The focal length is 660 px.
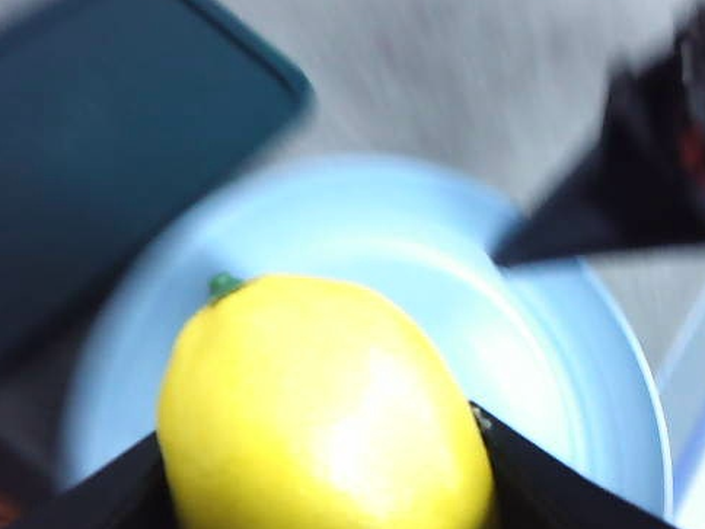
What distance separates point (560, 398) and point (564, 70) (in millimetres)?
271

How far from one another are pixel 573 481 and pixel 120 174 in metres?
0.311

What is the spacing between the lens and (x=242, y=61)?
0.403 meters

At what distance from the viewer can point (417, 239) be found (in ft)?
0.936

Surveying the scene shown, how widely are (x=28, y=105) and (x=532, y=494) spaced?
35.5 cm

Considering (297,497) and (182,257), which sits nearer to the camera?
(297,497)

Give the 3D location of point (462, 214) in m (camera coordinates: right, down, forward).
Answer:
(0.046, -0.021, 0.281)

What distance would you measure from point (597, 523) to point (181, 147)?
32.6cm

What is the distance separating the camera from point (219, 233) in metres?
0.247

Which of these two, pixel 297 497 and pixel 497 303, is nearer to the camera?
pixel 297 497

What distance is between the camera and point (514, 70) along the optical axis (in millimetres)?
451

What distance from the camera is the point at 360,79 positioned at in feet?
1.378

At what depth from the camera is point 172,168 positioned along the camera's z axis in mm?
361

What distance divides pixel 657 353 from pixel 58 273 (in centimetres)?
32.4

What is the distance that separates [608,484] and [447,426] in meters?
0.188

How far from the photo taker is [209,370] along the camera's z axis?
0.093m

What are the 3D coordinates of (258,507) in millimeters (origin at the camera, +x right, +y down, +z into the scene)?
(-12, 31, 84)

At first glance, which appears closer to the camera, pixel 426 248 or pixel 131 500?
pixel 131 500

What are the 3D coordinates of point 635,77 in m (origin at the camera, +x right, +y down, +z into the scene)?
(0.090, -0.059, 0.218)

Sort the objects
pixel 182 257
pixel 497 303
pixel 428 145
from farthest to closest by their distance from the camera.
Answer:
pixel 428 145
pixel 497 303
pixel 182 257

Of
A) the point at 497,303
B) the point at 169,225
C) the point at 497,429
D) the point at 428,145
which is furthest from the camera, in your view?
the point at 428,145

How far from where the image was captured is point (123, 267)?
0.331 m

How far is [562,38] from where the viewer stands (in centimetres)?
47.4
